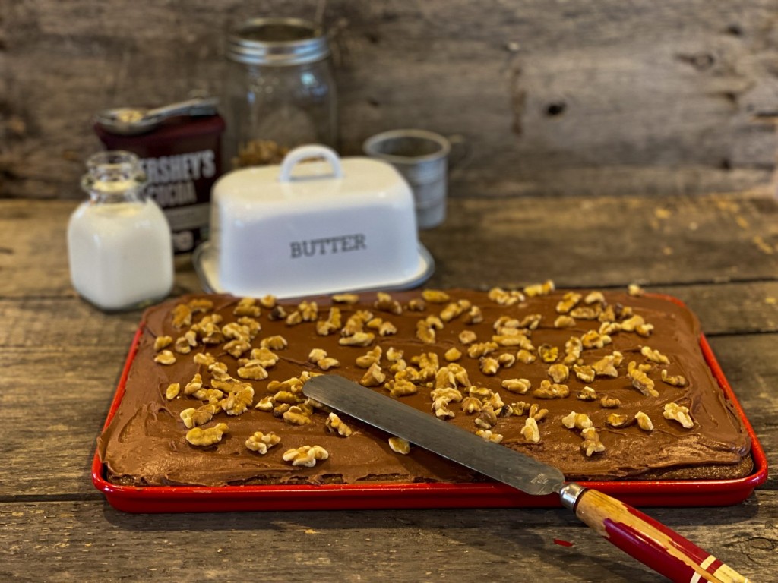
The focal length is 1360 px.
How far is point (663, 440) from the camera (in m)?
0.845
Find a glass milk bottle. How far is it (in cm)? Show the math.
Pixel: (119, 236)
Opposite edges: (109, 151), (127, 308)
Size in pixels = sqrt((127 - 109)^2 + (308 - 151)^2) = 158 px
True size ≈ 11.7 cm
Distance from the camera = focal length * true size / size in pixels = 1360 * 11.7 / 158 = 100.7 cm
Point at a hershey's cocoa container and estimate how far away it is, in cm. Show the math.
Pixel: (173, 165)
Opposite edges: (133, 110), (207, 236)
Size in pixels = sqrt((207 - 133)^2 + (236 - 110)^2) = 146 px
True size ≈ 11.5 cm
Distance from the camera = focal length * true size / size in pixels = 1360 * 11.5 / 146 = 107.1 cm
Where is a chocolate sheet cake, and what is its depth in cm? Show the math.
Pixel: (434, 366)
Opposite edges: (121, 398), (714, 385)
Size in pixels = sqrt((714 - 121)^2 + (398 - 385)^2) = 593 px
True size ≈ 38.9 cm
Distance from the camera = focal length * true size / size in pixels = 1360 * 38.9 / 593 = 89.2 cm
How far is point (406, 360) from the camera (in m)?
0.925
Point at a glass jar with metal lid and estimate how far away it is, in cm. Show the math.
Pixel: (278, 91)
Opposite edges: (262, 164), (290, 18)
Size in pixels = sqrt((290 - 262)^2 + (164 - 18)^2) = 149 px
True size ≈ 12.2 cm
Distance from the camera = focal length * true size / size in pixels = 1360 * 12.2 / 149 = 111.4 cm
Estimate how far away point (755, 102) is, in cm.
118.8
